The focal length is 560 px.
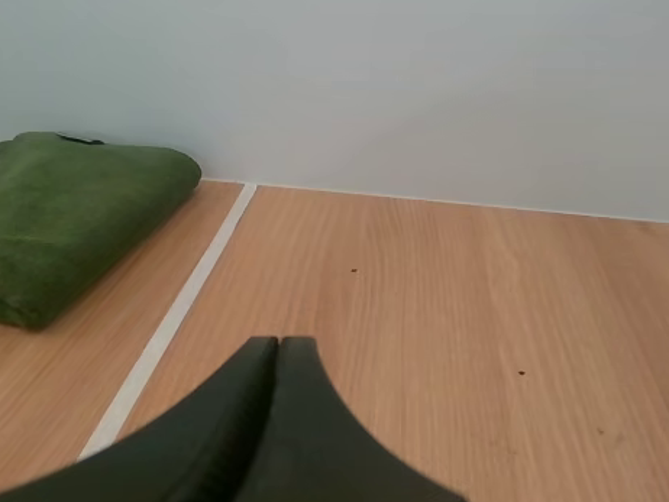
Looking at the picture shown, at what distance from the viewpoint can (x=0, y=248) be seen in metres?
0.333

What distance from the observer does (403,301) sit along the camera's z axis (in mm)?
372

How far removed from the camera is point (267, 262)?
40.6 cm

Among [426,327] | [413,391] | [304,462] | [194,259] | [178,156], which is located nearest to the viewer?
[304,462]

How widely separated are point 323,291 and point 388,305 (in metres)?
0.045

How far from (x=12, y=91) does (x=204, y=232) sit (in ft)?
0.750

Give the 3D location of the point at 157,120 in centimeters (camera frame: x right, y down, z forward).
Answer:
(-15.5, -11.4, 48.6)

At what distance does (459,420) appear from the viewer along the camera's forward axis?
0.292m

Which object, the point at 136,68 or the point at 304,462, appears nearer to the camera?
the point at 304,462

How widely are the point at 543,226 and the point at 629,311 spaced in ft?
0.365

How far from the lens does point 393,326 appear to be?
13.81 inches

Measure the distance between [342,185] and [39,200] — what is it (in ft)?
0.781

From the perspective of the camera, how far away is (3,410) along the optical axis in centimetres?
29.0

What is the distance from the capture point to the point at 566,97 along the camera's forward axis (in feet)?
1.386

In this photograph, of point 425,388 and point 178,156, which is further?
point 178,156

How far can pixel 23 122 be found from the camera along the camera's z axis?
50.6 centimetres

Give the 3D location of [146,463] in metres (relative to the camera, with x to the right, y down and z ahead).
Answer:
(-0.022, 0.025, 0.066)

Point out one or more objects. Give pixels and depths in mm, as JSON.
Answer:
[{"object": "towel", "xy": [20, 217], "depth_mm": 371}]
